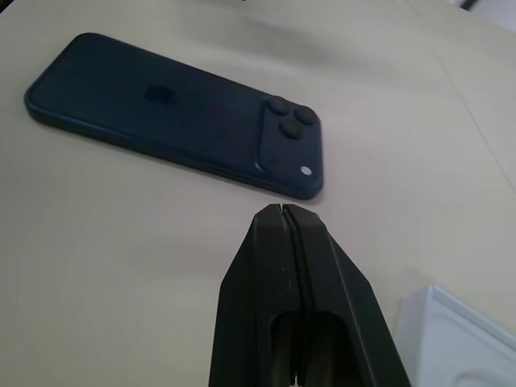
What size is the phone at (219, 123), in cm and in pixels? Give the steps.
Real size ≈ 16.7 cm
Opposite edges: (45, 71), (322, 154)
Apparent size = √((322 − 45)² + (154 − 71)²) = 289 px
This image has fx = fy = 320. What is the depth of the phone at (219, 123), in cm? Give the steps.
Distance = focal length × real size / apparent size = 320 × 16.7 / 289 = 18.5 cm
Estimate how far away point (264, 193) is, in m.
0.180
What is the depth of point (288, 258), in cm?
6.8
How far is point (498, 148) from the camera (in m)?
0.291
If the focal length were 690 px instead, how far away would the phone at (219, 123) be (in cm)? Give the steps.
Distance = focal length × real size / apparent size = 690 × 16.7 / 289 = 39.9 cm
